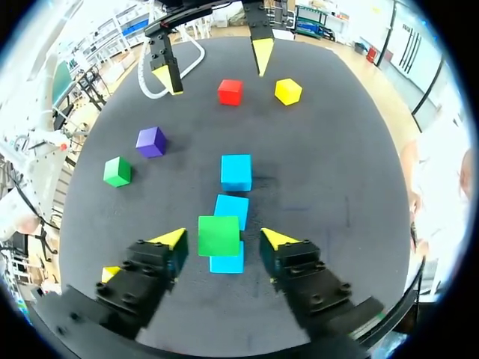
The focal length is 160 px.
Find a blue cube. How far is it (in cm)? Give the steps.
Pixel: (236, 177)
Endpoints: (221, 172), (251, 172)
Span in the image = 251 - 221 = 30 px
Physical span ≈ 3.0 cm
Depth = focal length × physical span / span in the image = 160 × 3.0 / 30 = 16.0 cm
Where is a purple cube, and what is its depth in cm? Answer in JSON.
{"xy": [152, 140], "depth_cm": 18.2}
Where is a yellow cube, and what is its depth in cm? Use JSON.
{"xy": [288, 90], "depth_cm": 20.2}
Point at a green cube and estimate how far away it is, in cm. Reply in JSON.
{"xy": [218, 231], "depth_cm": 10.7}
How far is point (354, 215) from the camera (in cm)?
15.1
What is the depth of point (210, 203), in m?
0.175
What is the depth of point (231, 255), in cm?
9.9
